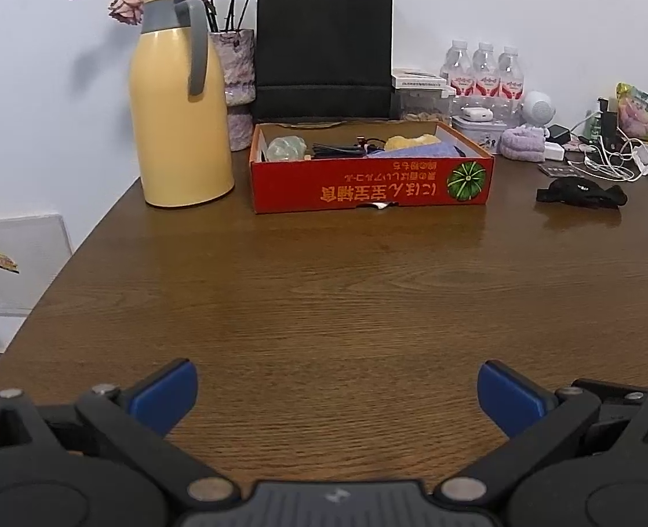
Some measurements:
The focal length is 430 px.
(1) Can the camera see the brown table right now? (yes/no)
Solution: yes
(2) Looking at this photo, what's the depth of point x=592, y=43?
Solution: roughly 789 mm
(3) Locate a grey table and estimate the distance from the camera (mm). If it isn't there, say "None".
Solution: None
(4) Along the optical axis, what's the offset from point x=219, y=484 to the red cardboard box at x=370, y=185? If it isn't there, say "None".
Solution: roughly 485 mm
